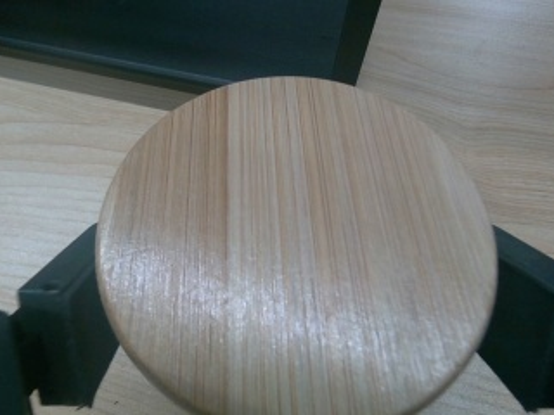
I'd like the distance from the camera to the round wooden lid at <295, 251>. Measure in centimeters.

5.3 cm

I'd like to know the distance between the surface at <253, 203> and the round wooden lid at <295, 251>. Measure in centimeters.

1.0 cm

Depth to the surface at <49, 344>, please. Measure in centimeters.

6.0 cm

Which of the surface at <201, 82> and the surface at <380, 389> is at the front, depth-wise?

the surface at <380, 389>

